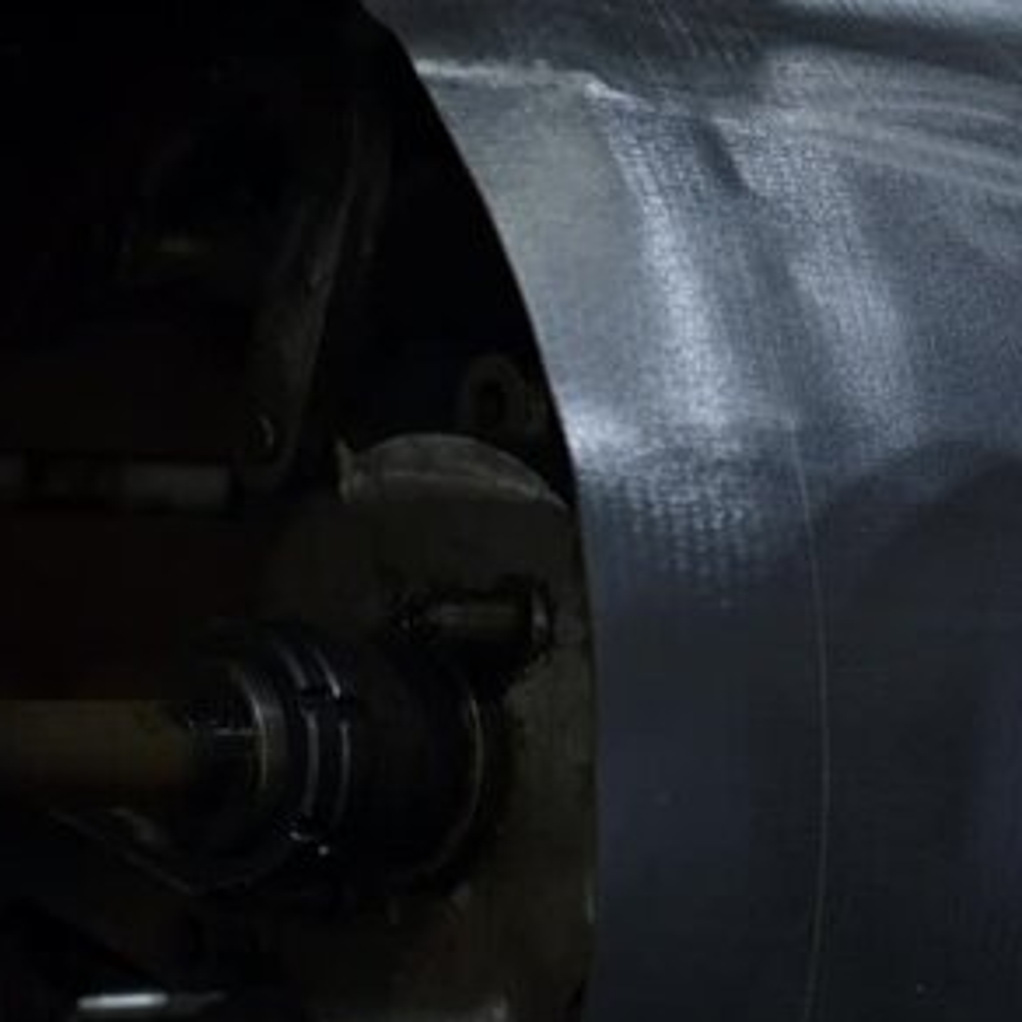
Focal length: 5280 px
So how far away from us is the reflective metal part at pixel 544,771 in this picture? Roughly 2.66 metres from the viewpoint.
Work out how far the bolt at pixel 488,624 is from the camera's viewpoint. Close to 2.69 metres.
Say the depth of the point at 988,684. 2.59 metres or so.
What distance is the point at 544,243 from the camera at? 2.52 metres or so.
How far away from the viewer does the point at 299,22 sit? Depth: 2.91 metres.
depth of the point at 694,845 Roughly 2.48 metres.
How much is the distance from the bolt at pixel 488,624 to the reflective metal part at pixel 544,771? 0.09 metres or so.
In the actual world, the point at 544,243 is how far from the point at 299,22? Best guess: 0.45 metres.
